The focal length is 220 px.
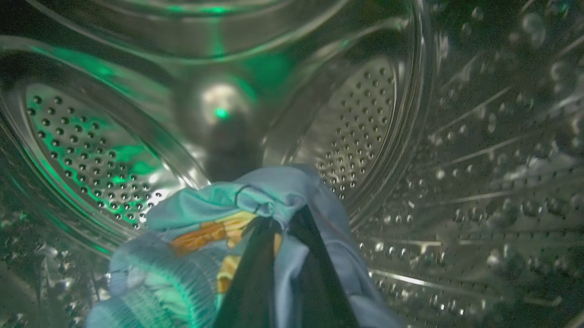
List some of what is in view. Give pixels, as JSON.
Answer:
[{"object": "clothes", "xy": [200, 214]}, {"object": "steel drum", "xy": [91, 136]}]

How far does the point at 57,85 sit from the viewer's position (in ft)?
0.712
